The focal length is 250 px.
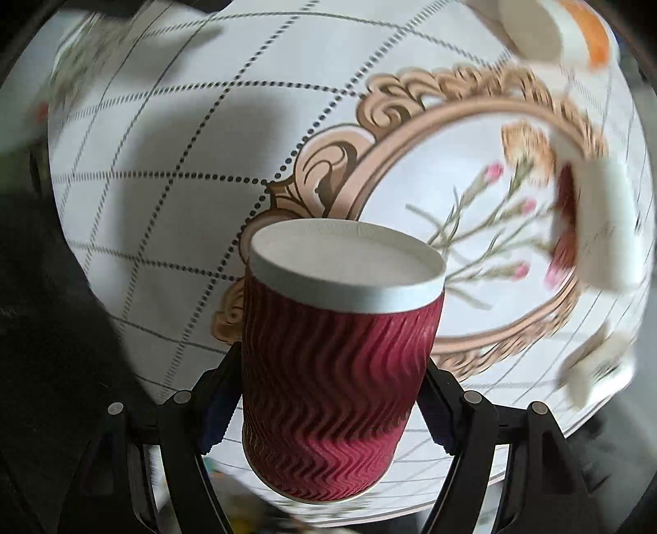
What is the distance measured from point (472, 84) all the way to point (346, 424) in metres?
0.177

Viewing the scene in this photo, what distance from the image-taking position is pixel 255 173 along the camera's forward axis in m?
0.117

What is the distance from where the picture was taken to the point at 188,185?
0.386 ft

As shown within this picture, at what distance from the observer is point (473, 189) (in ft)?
0.381

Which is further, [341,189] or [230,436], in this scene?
[230,436]

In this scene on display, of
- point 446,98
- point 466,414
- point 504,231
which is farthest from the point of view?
point 504,231

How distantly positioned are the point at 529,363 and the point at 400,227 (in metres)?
0.176

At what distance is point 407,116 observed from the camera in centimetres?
10.5

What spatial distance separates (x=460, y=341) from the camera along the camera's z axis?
0.490 feet

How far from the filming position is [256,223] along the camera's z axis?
12.6 cm

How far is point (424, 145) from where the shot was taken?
0.110 m

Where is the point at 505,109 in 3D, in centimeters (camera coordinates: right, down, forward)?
(10.7, -10.1, 9.7)

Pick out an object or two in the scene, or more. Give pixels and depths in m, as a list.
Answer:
- dark red ribbed paper cup [332, 369]: 0.067 m

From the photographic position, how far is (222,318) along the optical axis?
145mm

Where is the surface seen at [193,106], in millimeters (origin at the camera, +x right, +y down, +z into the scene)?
(-73, -95, 102)

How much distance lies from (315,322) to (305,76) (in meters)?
0.119

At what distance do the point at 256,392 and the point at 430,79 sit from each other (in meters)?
0.167

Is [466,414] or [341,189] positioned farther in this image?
[341,189]
